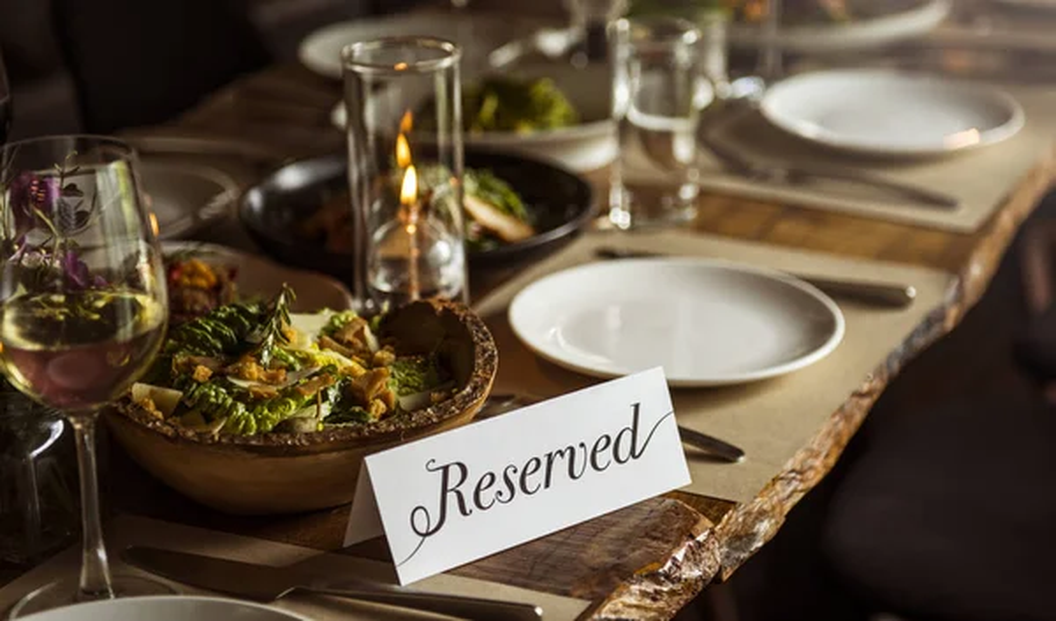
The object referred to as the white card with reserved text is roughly twenty-one centimetres long.
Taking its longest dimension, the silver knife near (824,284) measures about twenty-four centimetres.
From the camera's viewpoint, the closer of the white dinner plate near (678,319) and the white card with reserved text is the white card with reserved text.
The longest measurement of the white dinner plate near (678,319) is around twenty-four centimetres.
